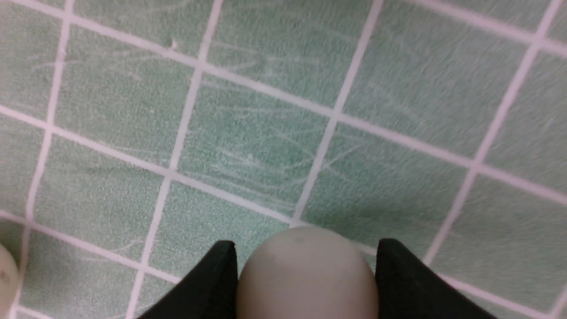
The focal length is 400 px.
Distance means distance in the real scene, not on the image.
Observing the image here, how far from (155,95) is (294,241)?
73 millimetres

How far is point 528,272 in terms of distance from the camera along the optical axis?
136mm

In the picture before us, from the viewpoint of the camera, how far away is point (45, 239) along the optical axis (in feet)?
0.513

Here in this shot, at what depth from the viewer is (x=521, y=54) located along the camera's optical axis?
12.3 cm

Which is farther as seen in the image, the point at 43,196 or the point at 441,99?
the point at 43,196

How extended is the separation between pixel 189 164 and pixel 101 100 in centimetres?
3.8

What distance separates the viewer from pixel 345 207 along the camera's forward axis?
0.456 feet

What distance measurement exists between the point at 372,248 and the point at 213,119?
7.2 centimetres

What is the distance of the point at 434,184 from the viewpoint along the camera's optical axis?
134 mm

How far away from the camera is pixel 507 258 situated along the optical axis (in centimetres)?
13.6

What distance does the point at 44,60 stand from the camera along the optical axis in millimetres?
142

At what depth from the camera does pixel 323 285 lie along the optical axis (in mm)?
97

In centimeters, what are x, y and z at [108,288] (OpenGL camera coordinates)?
(-7.2, -4.7, -15.7)

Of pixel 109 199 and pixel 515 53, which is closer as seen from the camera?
pixel 515 53

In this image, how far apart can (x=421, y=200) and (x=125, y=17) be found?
11.6cm

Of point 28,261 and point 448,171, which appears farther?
point 28,261

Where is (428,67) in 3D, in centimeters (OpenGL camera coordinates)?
(4.3, 3.1, -12.7)

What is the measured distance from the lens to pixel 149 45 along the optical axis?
0.447ft

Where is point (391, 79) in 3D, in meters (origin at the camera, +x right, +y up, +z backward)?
(0.032, 0.028, -0.129)

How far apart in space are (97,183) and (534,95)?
5.94 inches

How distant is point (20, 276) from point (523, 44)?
7.88 inches
